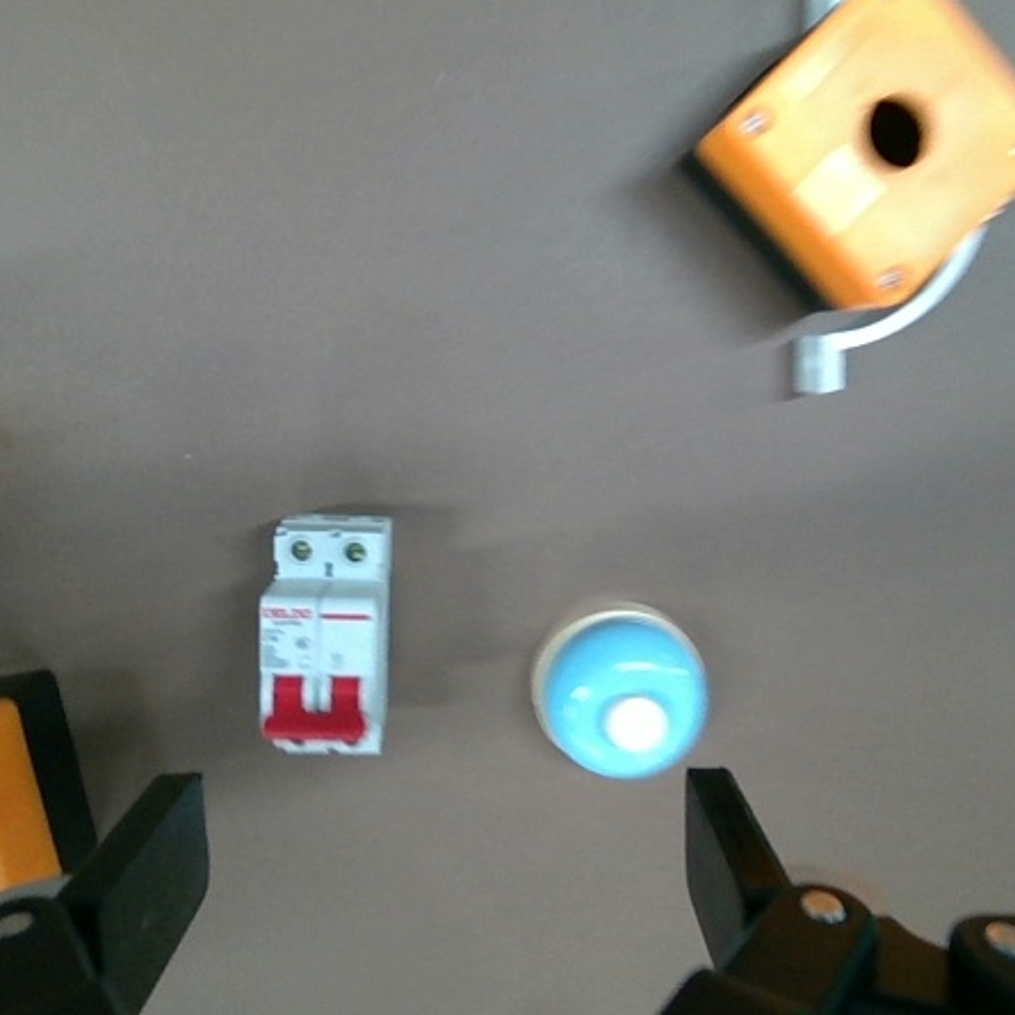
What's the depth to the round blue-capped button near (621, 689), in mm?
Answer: 305 millimeters
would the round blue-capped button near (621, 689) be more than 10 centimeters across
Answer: no
